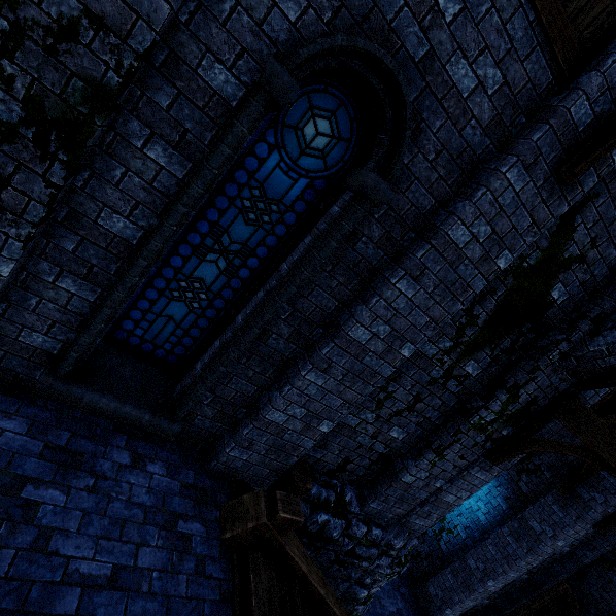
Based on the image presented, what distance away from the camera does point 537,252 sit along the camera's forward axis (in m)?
4.18

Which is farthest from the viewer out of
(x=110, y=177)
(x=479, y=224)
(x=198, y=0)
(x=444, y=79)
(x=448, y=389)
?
(x=448, y=389)

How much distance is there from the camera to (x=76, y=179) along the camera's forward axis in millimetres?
2679

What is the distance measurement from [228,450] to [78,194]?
10.8 feet

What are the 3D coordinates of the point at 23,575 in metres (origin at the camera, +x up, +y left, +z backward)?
(-2.02, 2.15, -2.49)

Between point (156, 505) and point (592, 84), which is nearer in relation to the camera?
point (592, 84)

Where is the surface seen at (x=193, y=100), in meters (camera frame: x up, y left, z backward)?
(1.66, 0.92, -2.60)

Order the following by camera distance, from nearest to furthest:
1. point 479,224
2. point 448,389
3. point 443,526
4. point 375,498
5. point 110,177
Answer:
point 110,177 → point 479,224 → point 448,389 → point 375,498 → point 443,526

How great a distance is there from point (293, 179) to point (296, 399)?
100 inches

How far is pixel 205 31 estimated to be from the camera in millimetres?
2412

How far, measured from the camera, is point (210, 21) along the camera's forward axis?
2391mm

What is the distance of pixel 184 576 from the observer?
3269 mm

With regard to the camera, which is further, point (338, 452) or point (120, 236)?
point (338, 452)

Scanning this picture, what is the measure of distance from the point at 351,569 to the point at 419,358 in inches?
165

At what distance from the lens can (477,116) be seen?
10.4ft

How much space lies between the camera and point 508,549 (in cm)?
905

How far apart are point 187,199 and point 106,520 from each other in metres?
3.10

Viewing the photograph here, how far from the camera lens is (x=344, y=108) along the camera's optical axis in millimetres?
3278

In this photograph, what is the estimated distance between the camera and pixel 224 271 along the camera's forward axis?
3.82 meters

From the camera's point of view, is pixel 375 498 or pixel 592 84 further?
pixel 375 498

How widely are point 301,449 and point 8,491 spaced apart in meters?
3.04

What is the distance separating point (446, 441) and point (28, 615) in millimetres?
5103

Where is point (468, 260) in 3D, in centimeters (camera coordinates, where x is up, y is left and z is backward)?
(53, -175, -363)
